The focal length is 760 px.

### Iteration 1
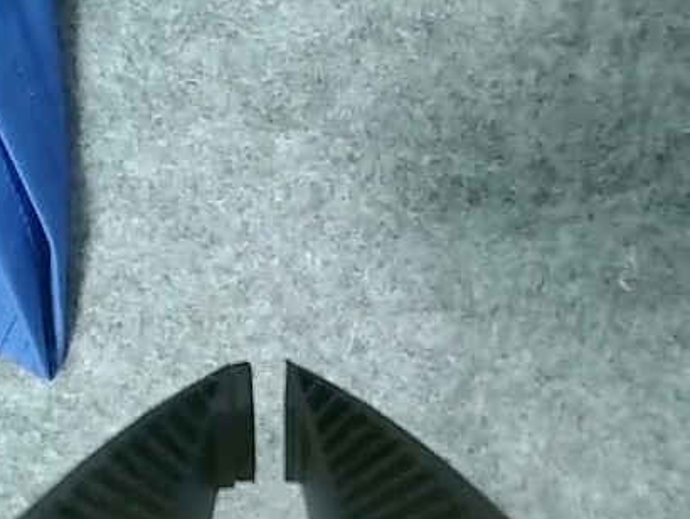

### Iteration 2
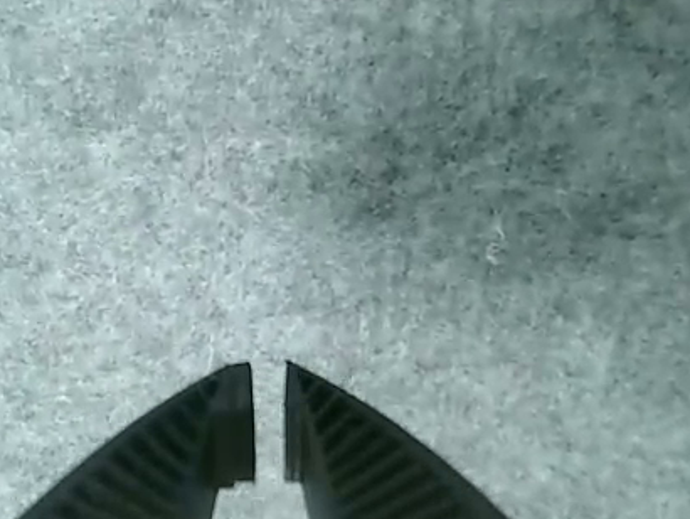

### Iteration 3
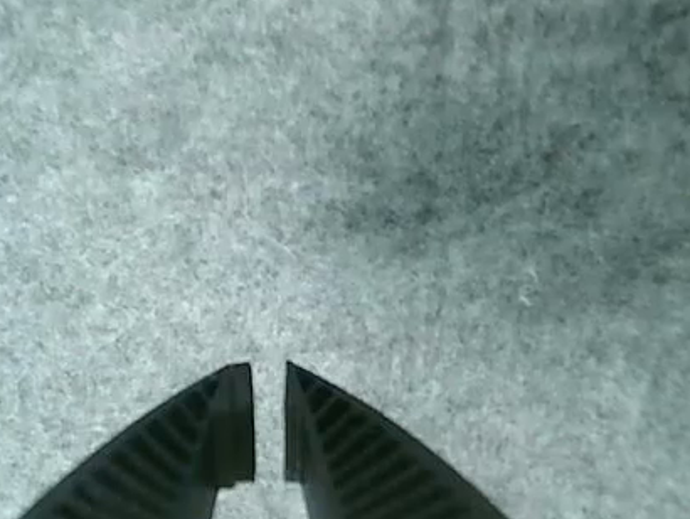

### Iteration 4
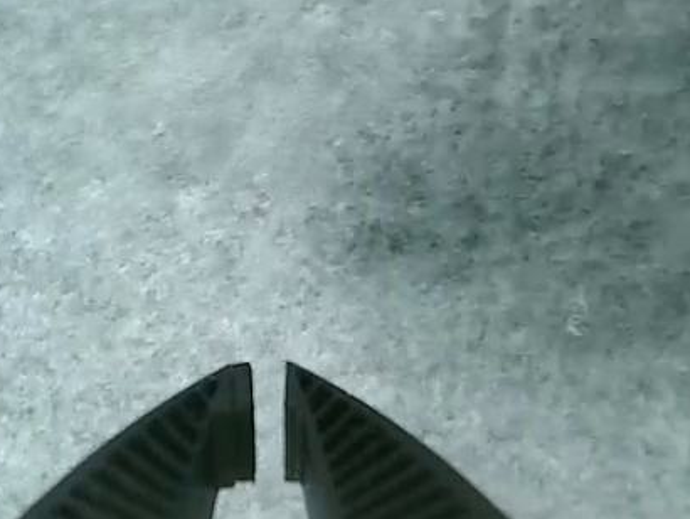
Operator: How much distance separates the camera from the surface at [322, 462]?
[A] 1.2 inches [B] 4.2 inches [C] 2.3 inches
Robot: B
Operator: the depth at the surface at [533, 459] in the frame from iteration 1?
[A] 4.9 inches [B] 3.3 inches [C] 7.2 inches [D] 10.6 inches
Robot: C
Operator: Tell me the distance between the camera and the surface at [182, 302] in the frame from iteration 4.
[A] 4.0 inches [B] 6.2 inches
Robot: B
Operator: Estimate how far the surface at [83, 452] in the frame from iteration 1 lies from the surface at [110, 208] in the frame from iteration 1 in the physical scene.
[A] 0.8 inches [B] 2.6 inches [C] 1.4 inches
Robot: B
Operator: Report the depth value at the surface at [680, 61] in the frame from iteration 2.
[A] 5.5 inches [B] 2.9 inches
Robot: A
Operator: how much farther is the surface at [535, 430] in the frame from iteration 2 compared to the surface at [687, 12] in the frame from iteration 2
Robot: 0.8 inches
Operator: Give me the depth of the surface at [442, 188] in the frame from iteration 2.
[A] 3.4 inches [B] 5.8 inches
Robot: B
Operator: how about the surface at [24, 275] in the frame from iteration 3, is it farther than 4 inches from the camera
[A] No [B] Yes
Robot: B
